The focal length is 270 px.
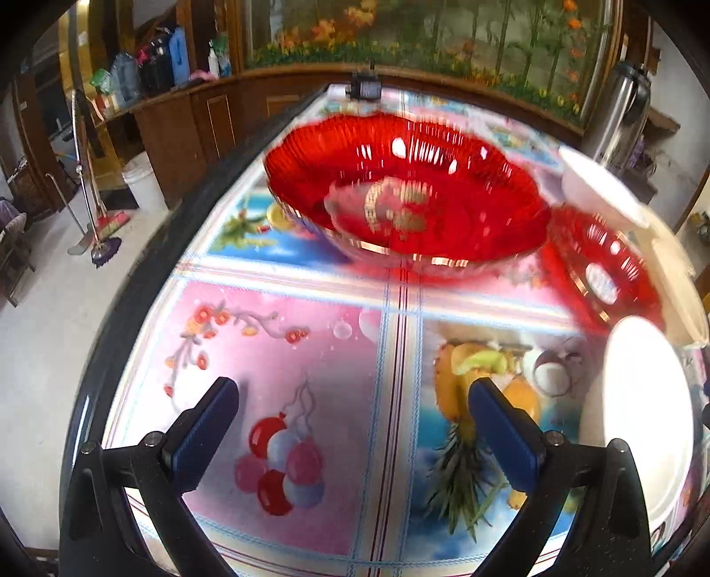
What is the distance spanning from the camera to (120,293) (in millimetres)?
143

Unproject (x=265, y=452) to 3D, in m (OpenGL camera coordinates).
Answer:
(-0.039, -0.067, -0.102)

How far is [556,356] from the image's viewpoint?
135 millimetres

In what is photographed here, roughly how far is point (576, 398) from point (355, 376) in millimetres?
138

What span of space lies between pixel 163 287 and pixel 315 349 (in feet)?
0.37

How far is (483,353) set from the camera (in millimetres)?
136

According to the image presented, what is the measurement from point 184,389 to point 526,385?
0.599 feet

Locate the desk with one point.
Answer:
[310, 355]

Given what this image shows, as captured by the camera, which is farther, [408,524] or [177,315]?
[177,315]

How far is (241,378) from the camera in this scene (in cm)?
12.1

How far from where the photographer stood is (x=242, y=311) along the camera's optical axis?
0.14 metres

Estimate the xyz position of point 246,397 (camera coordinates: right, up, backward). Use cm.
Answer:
(-5.1, -4.6, -11.6)

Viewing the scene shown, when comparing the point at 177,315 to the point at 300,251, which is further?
the point at 300,251

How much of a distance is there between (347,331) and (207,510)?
11.6 cm

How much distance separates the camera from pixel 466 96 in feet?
2.90

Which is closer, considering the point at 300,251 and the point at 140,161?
the point at 300,251

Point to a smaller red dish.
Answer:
[598,270]

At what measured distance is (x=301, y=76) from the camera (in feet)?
2.93

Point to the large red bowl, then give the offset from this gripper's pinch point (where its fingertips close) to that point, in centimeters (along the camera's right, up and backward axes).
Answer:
(406, 195), offset (4.4, 12.0, -8.1)

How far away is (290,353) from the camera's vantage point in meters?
0.13
